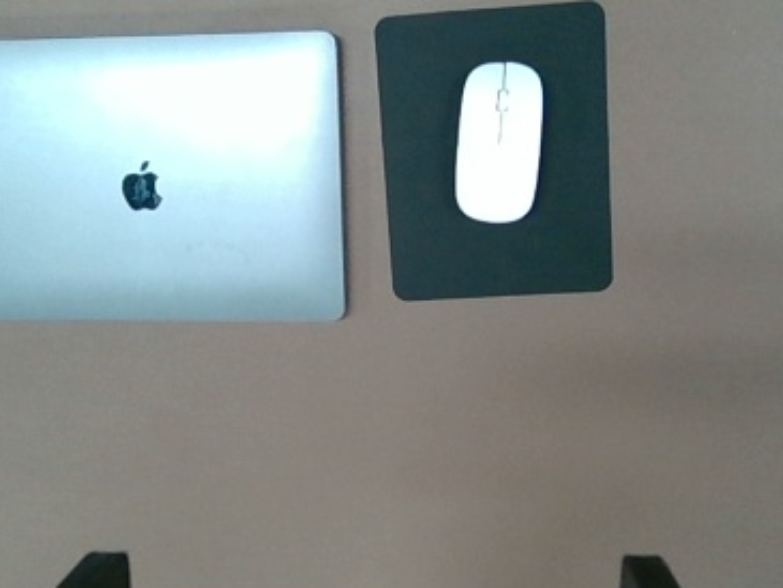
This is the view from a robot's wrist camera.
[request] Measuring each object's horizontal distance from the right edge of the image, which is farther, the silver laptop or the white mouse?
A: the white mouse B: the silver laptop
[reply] B
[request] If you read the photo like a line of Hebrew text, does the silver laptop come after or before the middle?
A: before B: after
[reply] B
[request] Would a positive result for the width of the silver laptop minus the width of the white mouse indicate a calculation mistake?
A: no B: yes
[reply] A
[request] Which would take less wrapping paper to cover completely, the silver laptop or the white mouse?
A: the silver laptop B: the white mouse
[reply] B
